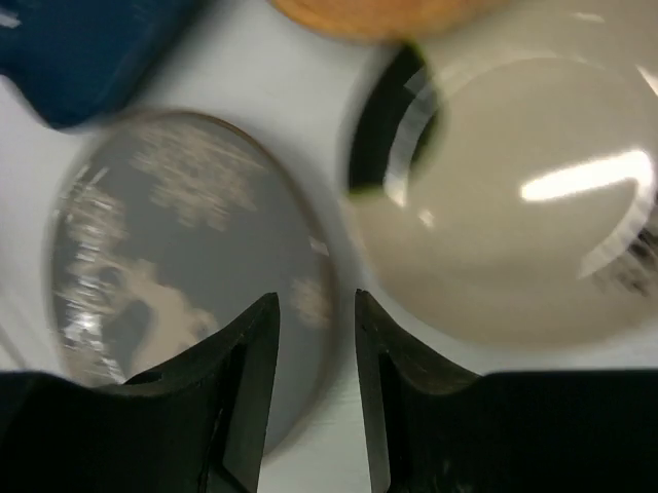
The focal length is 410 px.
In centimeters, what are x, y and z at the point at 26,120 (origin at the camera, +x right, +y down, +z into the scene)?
(-22.9, -9.7, 30.2)

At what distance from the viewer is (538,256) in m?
0.167

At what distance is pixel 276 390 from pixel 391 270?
0.299 ft

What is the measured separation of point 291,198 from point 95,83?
5.78 inches

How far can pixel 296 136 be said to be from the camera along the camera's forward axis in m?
0.212

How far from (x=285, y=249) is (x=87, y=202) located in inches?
5.97

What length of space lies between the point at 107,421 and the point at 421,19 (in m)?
0.177

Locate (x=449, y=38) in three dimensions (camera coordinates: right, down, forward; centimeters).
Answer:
(5.2, -9.2, 17.6)

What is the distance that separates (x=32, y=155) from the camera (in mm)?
302

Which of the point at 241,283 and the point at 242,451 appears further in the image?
the point at 241,283

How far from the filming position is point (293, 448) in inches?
8.97

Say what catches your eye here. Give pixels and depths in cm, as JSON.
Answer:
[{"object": "grey deer plate", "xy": [185, 247], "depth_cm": 24.1}, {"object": "cream plate", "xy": [514, 235], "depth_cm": 17.1}]

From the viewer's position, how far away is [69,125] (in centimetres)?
24.7

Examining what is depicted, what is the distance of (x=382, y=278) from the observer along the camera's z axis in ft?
0.647

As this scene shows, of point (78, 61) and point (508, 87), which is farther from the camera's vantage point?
point (78, 61)

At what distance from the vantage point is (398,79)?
0.183 m

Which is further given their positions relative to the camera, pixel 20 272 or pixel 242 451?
pixel 20 272

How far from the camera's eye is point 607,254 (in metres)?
0.156
